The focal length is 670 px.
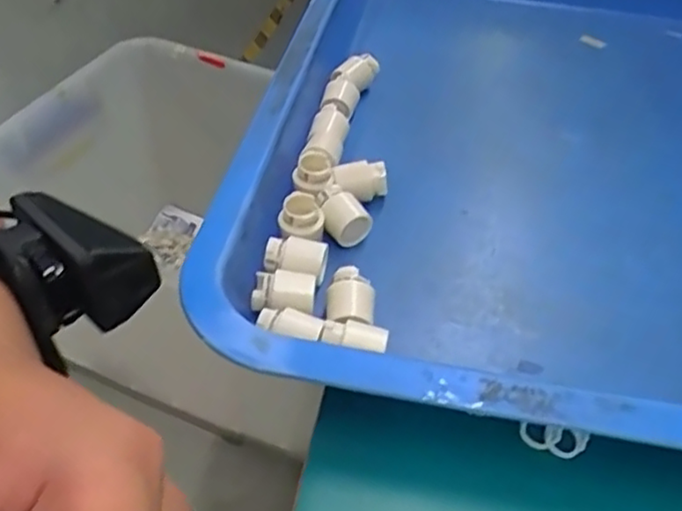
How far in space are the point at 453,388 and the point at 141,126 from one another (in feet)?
3.931

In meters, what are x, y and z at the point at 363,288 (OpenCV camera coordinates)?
(0.010, 0.014, 0.289)

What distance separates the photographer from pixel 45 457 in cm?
13.5

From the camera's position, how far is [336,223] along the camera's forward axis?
325mm

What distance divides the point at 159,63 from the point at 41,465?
1186 mm

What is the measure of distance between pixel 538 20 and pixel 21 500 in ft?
1.734

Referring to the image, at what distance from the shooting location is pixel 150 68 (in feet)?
4.080

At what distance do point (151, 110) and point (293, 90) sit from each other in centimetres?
98.9

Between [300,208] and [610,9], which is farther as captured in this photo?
[610,9]

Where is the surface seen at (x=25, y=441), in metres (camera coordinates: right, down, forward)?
(-0.065, 0.038, 0.137)

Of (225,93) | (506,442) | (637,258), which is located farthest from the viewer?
(225,93)

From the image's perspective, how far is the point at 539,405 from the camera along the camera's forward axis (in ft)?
0.772

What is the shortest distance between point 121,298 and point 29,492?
0.354 ft

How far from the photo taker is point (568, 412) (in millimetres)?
230

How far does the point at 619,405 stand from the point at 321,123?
219 mm

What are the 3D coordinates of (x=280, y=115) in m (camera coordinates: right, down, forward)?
(-0.033, -0.076, 0.366)

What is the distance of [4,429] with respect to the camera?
13.9 cm

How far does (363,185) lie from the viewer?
0.345 meters

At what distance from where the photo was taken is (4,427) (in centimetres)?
13.9

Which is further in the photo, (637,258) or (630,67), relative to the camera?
(637,258)

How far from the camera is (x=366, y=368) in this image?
0.240 meters

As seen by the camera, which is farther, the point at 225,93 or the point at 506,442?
the point at 225,93

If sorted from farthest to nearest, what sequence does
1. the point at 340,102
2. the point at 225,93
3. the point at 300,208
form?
the point at 225,93, the point at 340,102, the point at 300,208
